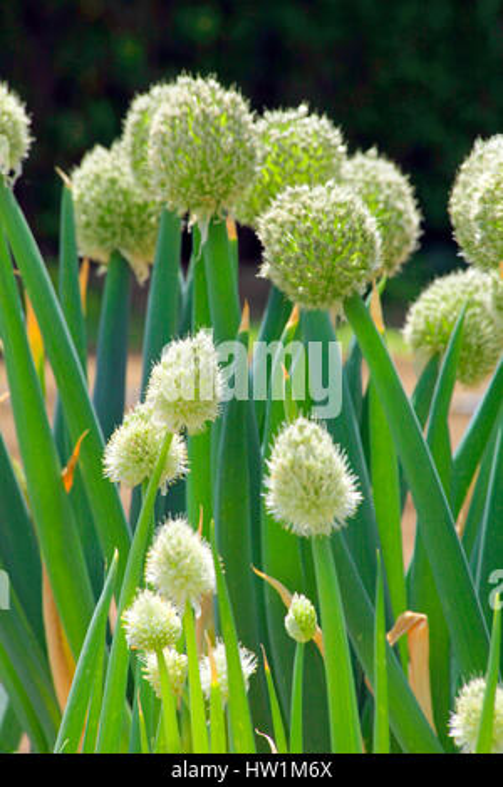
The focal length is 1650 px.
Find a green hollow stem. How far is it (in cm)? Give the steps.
Pixel: (425, 501)
Endpoints: (357, 297), (482, 668)
Apparent size = √((482 - 357)² + (668 - 297)²) = 391 px
True size ≈ 18.0 cm
Depth = focal length · true size / apparent size = 1650 · 18.0 / 391 = 76.0 cm
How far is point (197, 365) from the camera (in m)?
0.683
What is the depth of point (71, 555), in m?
0.883
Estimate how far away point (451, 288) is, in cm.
98.4
